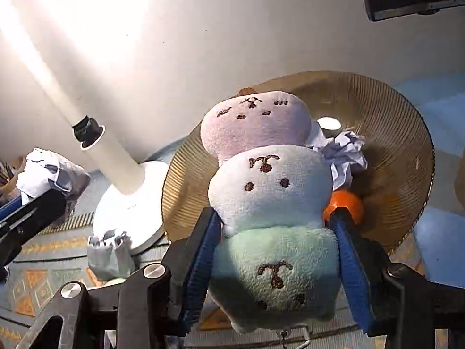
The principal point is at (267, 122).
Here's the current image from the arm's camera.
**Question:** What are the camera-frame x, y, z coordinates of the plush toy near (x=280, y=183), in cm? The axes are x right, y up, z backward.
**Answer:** (0.3, -1.6, -10.8)

